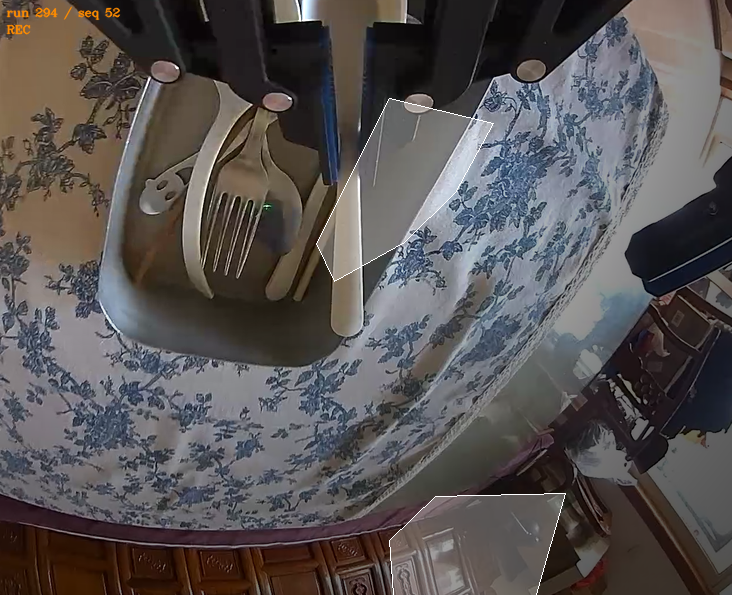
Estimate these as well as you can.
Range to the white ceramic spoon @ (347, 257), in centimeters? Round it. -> 14 centimeters
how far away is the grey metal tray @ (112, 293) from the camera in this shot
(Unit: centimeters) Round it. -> 14 centimeters
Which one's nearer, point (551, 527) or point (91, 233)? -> point (91, 233)
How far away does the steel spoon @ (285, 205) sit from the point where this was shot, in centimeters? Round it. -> 17 centimeters
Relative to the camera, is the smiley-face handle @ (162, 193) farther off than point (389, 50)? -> yes
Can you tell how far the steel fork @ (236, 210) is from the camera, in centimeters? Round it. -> 17 centimeters
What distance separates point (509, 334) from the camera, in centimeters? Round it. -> 36 centimeters
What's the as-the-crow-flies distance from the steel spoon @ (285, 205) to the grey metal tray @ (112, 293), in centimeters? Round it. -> 10 centimeters
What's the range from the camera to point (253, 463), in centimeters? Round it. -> 35 centimeters
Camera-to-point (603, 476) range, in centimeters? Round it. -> 142 centimeters
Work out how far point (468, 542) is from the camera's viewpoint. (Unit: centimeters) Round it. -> 143 centimeters
